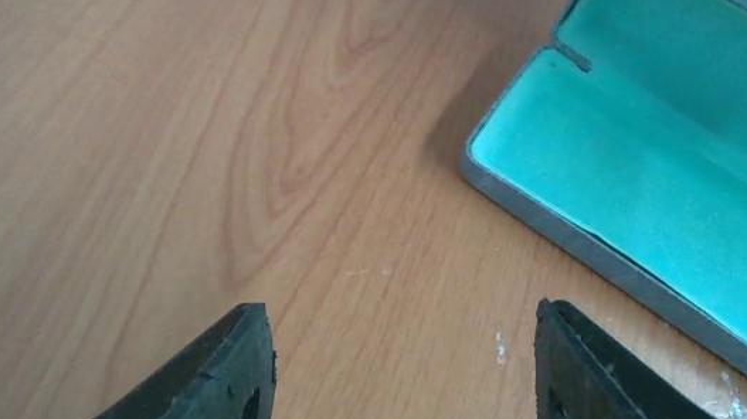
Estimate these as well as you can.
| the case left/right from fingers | 11.0 centimeters right. |
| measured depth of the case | 21.5 centimeters. |
